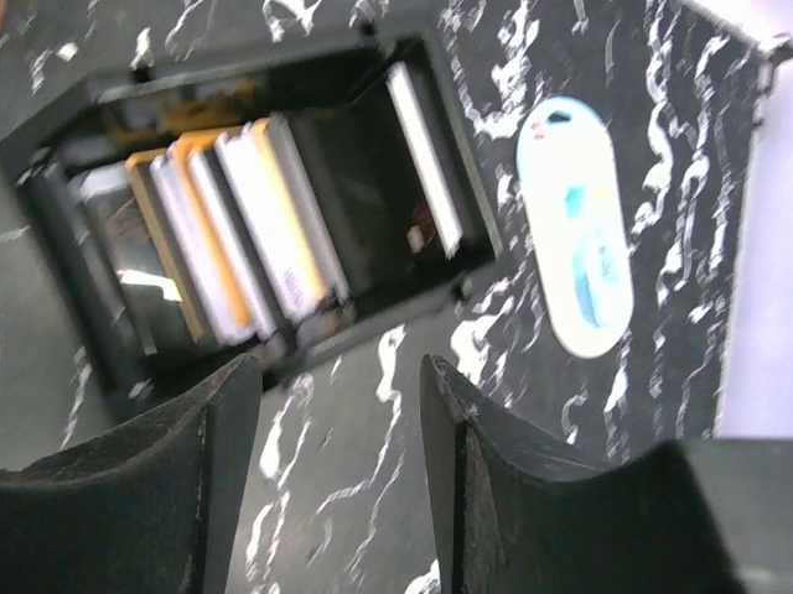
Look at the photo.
In the real world, how long is the blue-and-white oval pack at pixel column 566, row 160? A rough figure will do. Tell me briefly. It measures roughly 7 in.
Say the depth of the blue-and-white oval pack at pixel column 566, row 160. A rough figure will do. Tell me briefly. 14 in from the camera.
